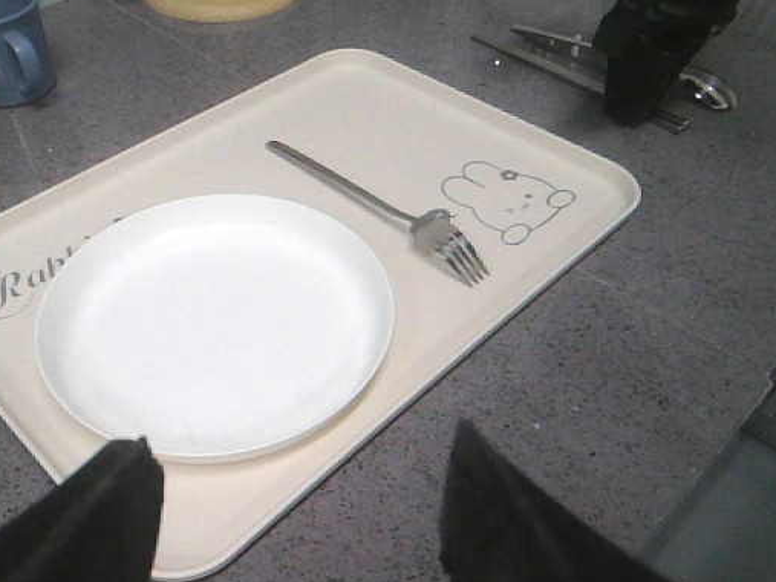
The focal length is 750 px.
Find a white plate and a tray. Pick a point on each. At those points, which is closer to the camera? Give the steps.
White plate: at (218, 323), depth: about 40.4 cm
Tray: at (534, 198), depth: about 47.3 cm
Depths: 40.4 < 47.3
Closer to the camera: white plate
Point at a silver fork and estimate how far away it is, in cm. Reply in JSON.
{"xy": [440, 239], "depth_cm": 43.2}
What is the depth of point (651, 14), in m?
0.446
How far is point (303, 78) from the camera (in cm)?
57.3
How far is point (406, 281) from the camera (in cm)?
42.8
